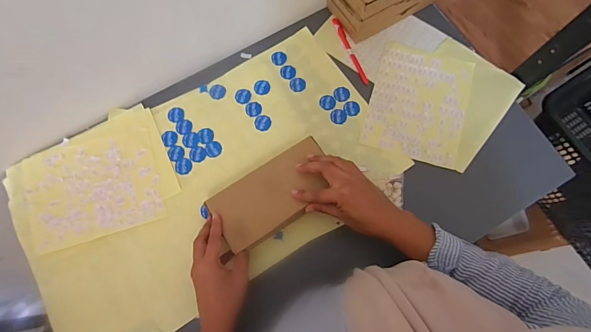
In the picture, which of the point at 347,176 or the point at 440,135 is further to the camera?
the point at 440,135

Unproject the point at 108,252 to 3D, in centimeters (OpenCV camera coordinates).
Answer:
(-28.3, 13.0, 53.2)

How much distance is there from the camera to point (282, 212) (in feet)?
1.693

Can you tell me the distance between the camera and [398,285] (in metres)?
0.304

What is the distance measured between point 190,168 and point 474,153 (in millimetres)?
467

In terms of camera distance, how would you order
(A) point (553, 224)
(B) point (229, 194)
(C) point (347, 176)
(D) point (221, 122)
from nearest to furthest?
(C) point (347, 176), (B) point (229, 194), (D) point (221, 122), (A) point (553, 224)

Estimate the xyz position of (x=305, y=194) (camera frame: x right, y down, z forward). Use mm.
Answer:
(15, 40, 500)

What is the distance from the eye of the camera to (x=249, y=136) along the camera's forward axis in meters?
0.588

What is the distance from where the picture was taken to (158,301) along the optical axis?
516mm

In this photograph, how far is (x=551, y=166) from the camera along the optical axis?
56.9 cm

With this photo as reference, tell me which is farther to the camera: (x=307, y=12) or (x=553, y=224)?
(x=553, y=224)

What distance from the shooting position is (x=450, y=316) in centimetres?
25.9

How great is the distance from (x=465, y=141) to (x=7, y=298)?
1327 mm

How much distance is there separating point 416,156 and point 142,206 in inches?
17.50

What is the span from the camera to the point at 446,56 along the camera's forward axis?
622 mm

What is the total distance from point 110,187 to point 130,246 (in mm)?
100

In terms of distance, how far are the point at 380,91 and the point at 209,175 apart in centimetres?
32.4

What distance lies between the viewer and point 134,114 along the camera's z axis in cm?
59.0

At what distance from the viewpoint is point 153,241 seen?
536 millimetres

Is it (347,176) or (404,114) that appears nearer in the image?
(347,176)

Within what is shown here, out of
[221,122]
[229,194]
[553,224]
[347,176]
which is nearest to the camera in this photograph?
[347,176]

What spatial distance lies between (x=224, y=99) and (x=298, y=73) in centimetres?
13.7

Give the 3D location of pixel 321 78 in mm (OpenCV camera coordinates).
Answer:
(47, -155, 619)
